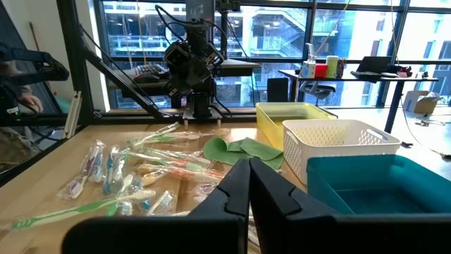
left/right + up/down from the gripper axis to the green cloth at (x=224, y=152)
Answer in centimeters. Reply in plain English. To center the green cloth at (x=224, y=152) on the tool axis, the gripper moves 2.5 cm to the left and 19.0 cm down.
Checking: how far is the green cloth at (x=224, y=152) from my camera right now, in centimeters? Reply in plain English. The green cloth at (x=224, y=152) sits 54.2 cm from the camera.
